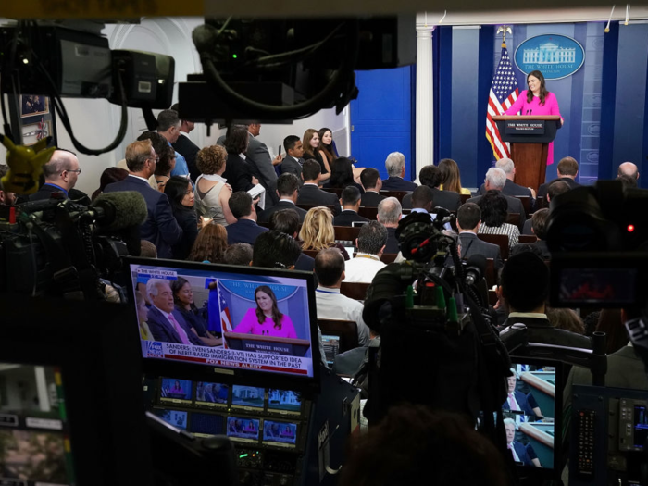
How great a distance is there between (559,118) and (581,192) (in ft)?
30.1

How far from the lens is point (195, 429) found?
268 centimetres

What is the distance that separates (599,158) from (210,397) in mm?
11144

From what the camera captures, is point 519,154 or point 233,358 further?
point 519,154

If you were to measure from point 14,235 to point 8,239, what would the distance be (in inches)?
1.3

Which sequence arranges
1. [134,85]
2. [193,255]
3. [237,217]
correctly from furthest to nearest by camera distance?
[237,217] → [193,255] → [134,85]

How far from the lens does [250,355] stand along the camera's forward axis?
2580 millimetres

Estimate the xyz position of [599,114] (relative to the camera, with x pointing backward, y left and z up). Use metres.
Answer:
(-12.53, -4.18, 1.95)

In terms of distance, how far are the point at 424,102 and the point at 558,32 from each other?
7.29 ft

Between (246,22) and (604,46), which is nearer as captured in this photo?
(246,22)

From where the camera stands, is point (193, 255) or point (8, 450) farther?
point (193, 255)

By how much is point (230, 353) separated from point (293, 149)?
7271 millimetres

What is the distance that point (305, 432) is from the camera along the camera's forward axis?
2537 mm

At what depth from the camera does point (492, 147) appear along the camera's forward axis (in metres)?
13.0

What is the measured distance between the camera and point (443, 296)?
2.17 metres

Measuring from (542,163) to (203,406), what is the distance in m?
8.44

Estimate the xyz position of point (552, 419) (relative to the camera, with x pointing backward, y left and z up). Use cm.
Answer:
(-257, -71, -55)

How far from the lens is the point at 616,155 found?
41.0 ft

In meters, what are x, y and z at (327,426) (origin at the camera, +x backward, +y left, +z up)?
(-2.67, -0.01, -0.59)

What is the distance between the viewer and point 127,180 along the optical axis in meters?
5.61

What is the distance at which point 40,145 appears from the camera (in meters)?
1.85

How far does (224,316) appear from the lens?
8.42 ft

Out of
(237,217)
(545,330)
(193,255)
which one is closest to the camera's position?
(545,330)
